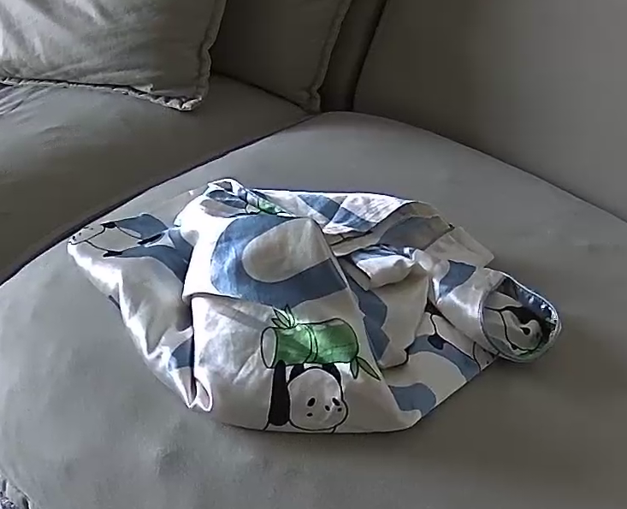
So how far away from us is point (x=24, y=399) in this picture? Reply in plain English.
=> The depth is 35.5 cm.
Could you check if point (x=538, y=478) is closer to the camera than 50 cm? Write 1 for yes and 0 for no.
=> 1
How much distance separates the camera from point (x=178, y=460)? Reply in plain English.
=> That's 31.8 cm.
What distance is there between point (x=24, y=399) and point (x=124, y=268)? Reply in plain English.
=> It's about 10.7 cm.
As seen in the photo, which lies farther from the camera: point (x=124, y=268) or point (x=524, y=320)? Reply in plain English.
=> I think point (x=524, y=320).
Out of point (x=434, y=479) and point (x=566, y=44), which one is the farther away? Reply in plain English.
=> Point (x=566, y=44).
